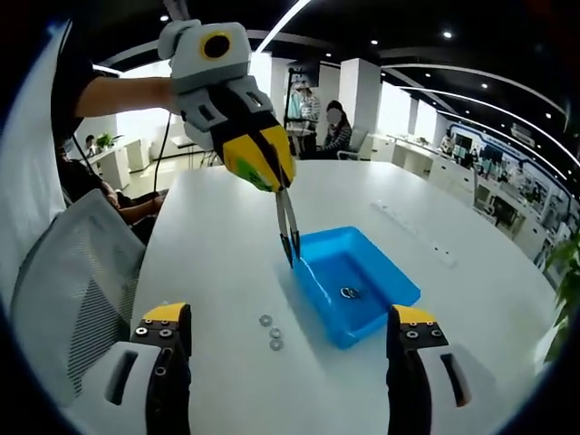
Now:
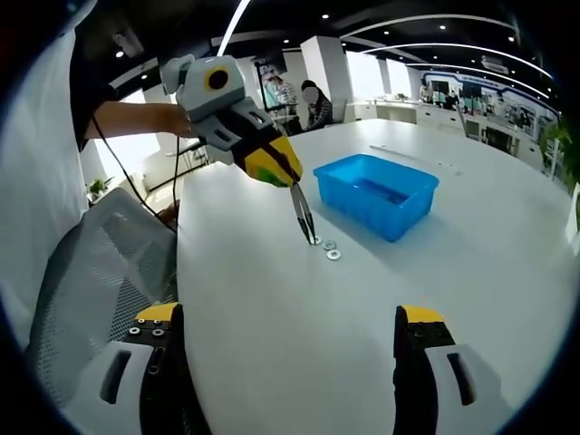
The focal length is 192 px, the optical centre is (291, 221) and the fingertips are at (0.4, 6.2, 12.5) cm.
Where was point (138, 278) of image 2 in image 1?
[102, 291]
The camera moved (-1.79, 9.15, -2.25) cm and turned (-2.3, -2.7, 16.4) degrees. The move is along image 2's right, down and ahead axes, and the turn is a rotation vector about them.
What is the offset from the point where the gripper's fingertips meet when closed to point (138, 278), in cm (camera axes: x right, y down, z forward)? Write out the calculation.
Match in image 1: (102, 291)
Lens distortion: too large to triangulate
Depth by eye ≈ 19.3 cm
Right of the camera ≈ -21.1 cm
Down from the camera ≈ 7.9 cm
Offset = (right, down, depth) - fingertips = (-21.1, 7.9, 19.3) - (0.4, 6.2, 12.5) = (-21.5, 1.7, 6.8) cm
Between the fingers? no
